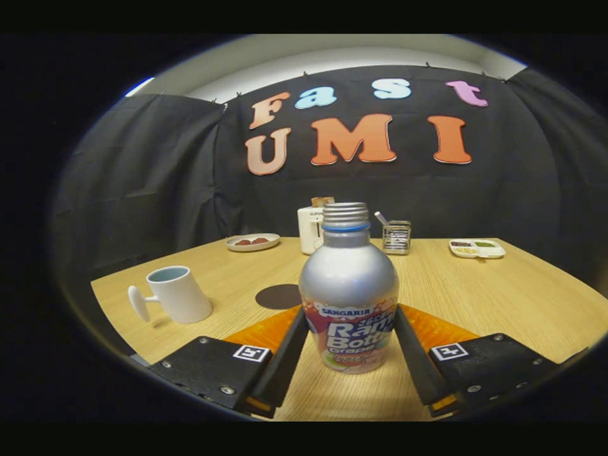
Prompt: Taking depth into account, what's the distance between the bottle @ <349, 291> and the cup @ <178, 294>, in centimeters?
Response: ~24 cm.

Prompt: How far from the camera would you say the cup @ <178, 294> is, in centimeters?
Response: ~22 cm.

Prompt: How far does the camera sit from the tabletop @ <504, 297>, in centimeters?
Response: ~19 cm.

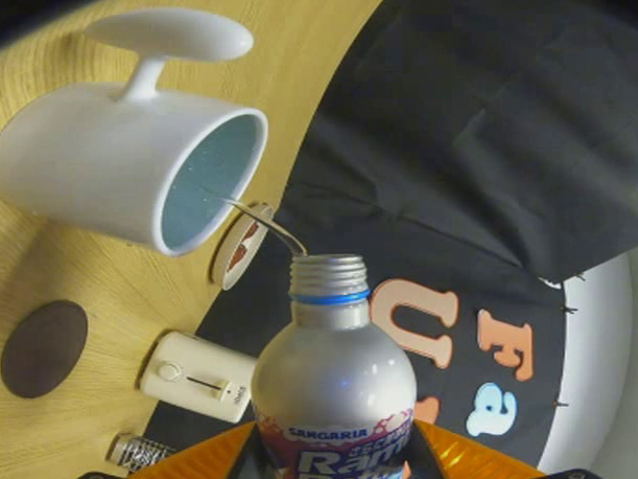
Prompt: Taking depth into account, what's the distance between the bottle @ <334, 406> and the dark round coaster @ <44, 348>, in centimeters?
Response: ~21 cm.

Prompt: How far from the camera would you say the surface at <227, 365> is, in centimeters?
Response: ~43 cm.

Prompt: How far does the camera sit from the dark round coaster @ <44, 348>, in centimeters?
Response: ~17 cm.

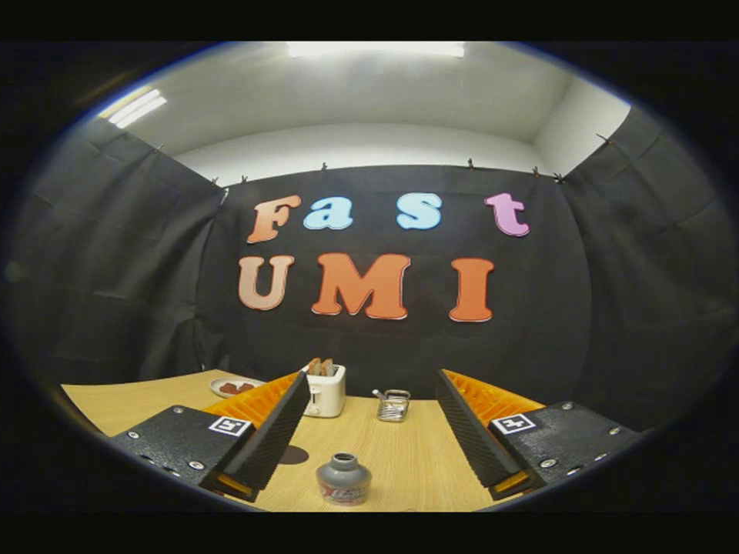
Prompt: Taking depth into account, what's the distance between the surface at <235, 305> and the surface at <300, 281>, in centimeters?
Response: ~40 cm.

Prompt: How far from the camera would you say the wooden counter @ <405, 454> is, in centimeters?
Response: ~45 cm.

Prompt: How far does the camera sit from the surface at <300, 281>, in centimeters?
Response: ~106 cm.

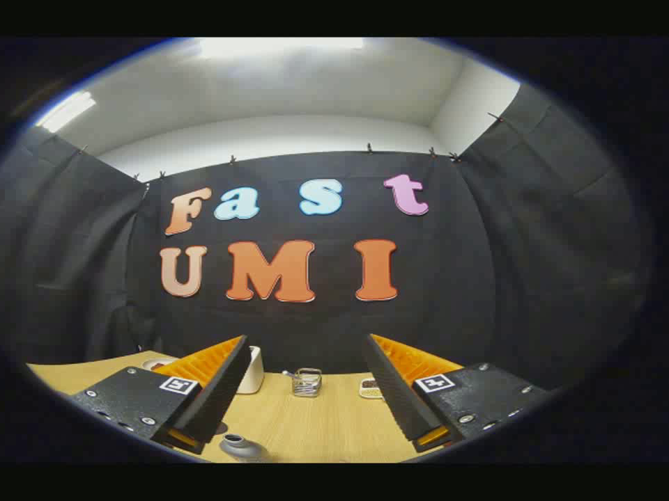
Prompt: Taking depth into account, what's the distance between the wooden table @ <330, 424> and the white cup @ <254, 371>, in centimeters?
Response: ~35 cm.

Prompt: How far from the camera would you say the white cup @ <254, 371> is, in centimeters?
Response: ~64 cm.

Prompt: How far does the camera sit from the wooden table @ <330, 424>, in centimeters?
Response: ~42 cm.

